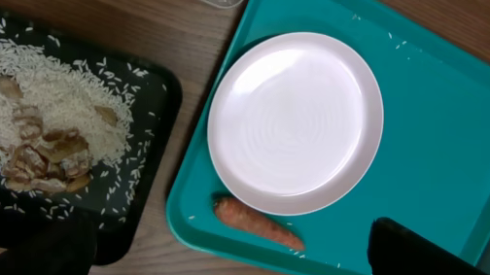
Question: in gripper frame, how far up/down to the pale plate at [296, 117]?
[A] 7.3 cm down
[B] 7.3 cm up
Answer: A

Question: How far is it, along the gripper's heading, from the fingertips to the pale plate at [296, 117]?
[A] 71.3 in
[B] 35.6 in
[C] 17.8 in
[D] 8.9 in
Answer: D

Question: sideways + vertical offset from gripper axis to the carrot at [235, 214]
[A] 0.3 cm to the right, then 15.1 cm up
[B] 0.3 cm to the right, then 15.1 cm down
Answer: B

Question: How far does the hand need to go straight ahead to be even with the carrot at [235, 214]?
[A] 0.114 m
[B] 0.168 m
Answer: B

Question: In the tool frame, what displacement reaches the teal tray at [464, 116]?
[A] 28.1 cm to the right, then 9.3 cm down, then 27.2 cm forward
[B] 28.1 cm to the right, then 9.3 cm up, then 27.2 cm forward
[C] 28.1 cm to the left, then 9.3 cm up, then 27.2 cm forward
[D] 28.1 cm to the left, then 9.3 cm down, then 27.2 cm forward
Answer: A

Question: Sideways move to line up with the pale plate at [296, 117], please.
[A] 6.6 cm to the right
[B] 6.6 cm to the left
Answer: A

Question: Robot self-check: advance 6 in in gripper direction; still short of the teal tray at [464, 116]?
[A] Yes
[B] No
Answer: A

